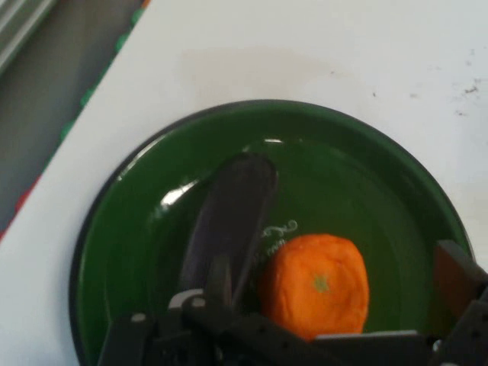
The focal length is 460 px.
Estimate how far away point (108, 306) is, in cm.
25.5
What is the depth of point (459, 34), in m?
0.387
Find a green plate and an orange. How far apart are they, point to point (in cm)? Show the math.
Green plate: pixel (351, 184), depth ≈ 30.6 cm
Orange: pixel (313, 289), depth ≈ 23.0 cm
Difference across the image ≈ 6.4 cm
Depth difference = 30.6 − 23.0 = 7.6 cm
Straight-line distance = √(difference across the image² + depth difference²) = √(6.4² + 7.6²) = 9.9 cm
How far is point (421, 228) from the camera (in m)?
0.283
